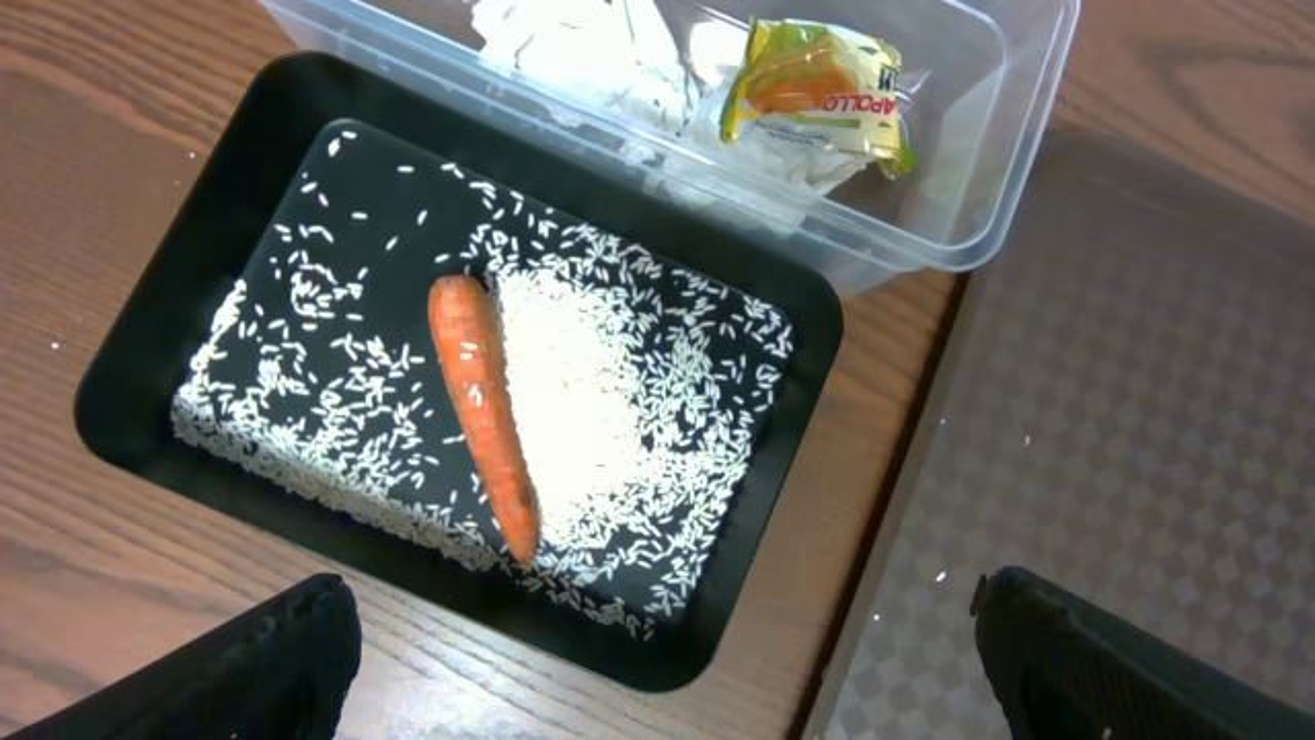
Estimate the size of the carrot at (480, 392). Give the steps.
Real size ≈ 12.9 cm
Opposite edges: (451, 275), (523, 562)
Size in the image = sqrt((523 - 451)^2 + (562 - 275)^2) = 296 px
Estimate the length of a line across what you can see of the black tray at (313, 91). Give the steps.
Real size ≈ 27.6 cm
Opposite edges: (167, 236), (773, 501)
Size in the image = sqrt((773 - 167)^2 + (501 - 236)^2) = 661 px
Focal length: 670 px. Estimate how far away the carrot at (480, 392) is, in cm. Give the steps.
Distance = focal length * real size / size in the image = 670 * 12.9 / 296 = 29.2 cm
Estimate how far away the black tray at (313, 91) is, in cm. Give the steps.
Distance = focal length * real size / size in the image = 670 * 27.6 / 661 = 28.0 cm
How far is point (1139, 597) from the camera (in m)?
0.321
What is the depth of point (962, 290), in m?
0.335
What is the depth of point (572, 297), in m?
0.316
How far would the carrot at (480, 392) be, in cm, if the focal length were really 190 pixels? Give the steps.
Distance = focal length * real size / size in the image = 190 * 12.9 / 296 = 8.3 cm
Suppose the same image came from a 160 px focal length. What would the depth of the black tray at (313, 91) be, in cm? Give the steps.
Distance = focal length * real size / size in the image = 160 * 27.6 / 661 = 6.7 cm
